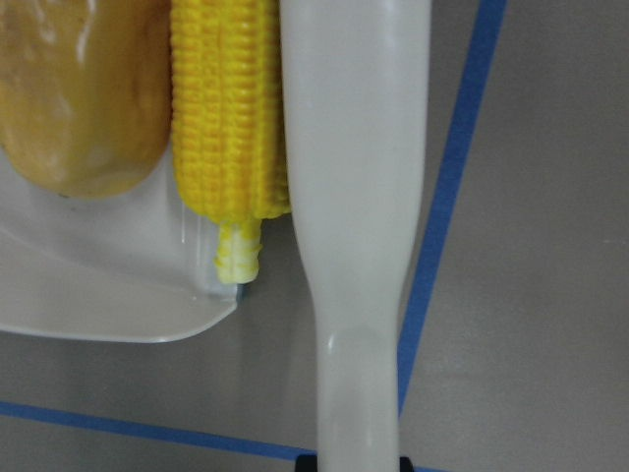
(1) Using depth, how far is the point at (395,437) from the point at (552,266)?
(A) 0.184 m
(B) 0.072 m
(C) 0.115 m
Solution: C
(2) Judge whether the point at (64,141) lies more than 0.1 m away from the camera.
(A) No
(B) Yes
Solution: B
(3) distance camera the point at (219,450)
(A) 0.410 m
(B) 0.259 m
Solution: B
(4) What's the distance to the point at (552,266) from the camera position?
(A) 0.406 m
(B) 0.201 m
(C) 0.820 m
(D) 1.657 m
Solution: B
